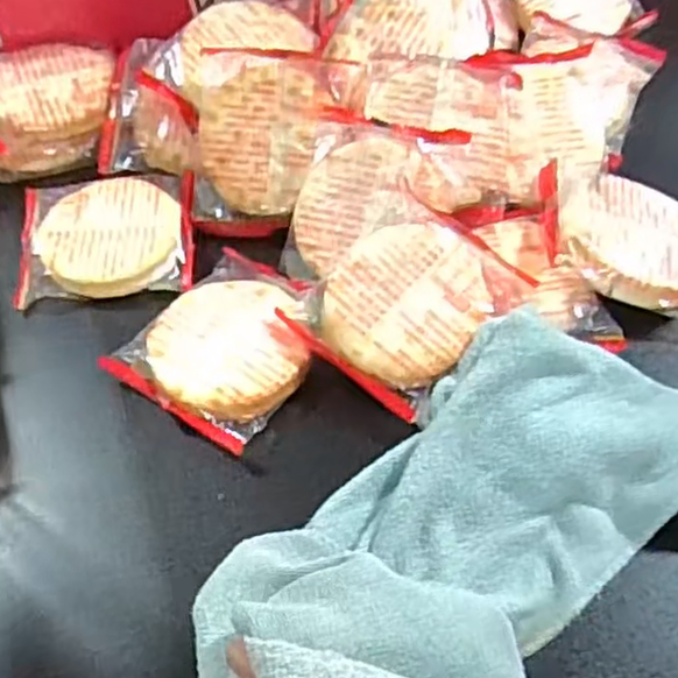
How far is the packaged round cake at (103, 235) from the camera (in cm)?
44.2
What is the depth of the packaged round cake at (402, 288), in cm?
38.8
